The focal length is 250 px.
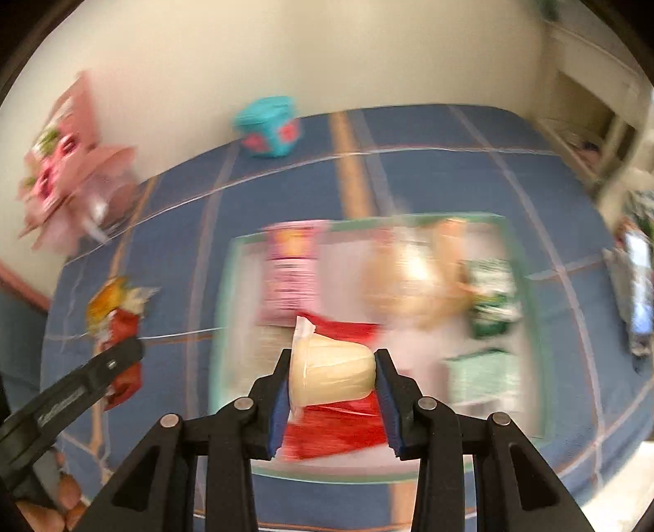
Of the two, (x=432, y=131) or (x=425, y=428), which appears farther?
(x=432, y=131)

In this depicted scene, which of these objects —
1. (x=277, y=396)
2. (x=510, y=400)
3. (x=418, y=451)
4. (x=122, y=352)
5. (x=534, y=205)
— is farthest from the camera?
(x=534, y=205)

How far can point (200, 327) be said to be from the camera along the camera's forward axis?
0.25 m

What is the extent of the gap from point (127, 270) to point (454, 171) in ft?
1.70

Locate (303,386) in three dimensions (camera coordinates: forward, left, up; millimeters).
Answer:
(96, 10, -49)

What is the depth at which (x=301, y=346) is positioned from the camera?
106 mm

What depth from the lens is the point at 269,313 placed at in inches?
8.66

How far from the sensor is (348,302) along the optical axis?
229 millimetres

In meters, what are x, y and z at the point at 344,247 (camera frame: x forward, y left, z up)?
(0.260, -0.018, 0.019)

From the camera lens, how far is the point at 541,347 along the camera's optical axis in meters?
0.16

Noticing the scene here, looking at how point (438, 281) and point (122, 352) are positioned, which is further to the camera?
point (438, 281)

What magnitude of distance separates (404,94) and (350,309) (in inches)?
17.63

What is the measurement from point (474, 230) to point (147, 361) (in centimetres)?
41.1

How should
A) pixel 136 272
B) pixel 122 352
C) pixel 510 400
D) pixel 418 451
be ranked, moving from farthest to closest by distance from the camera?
1. pixel 136 272
2. pixel 510 400
3. pixel 122 352
4. pixel 418 451

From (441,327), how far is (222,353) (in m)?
0.20

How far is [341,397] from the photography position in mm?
99

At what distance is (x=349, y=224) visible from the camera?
0.856 ft

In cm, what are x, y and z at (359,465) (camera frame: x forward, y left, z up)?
(15.4, -2.5, -15.7)

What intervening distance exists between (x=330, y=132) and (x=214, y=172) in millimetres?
210

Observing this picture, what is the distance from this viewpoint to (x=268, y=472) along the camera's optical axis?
0.525 ft

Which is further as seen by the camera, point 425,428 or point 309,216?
point 309,216

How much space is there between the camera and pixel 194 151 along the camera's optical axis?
464 millimetres

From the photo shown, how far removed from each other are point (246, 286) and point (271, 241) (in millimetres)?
60
